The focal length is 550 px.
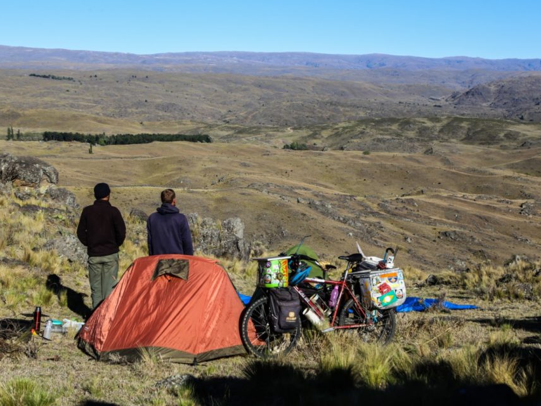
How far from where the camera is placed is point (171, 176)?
46984mm

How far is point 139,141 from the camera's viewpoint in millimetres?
79320

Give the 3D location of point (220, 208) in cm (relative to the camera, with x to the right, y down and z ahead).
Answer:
(-273, 29, 3001)

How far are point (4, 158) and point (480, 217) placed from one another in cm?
3050

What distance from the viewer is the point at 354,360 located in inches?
237

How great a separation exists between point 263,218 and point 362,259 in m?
21.7

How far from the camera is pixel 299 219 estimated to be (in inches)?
1159

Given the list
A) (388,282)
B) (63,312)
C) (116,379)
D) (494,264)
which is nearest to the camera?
(116,379)

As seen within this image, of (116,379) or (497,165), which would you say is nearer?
(116,379)

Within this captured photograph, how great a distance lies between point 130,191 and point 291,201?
30.8 feet

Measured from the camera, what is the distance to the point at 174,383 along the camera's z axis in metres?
5.78

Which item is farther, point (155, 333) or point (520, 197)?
point (520, 197)

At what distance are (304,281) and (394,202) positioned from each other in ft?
113

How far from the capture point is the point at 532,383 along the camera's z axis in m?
4.82

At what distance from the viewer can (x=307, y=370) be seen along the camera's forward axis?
623 cm

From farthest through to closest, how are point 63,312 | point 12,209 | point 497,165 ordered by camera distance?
1. point 497,165
2. point 12,209
3. point 63,312

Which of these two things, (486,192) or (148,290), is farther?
(486,192)

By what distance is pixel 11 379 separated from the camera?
215 inches

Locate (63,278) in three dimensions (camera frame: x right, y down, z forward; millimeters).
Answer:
(-4349, 1577, 11609)

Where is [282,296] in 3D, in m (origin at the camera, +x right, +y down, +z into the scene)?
(0.15, 1.17, 6.86)

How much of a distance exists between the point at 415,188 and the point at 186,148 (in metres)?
29.3

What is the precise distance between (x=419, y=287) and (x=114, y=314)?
9450 millimetres

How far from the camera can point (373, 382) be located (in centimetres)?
561
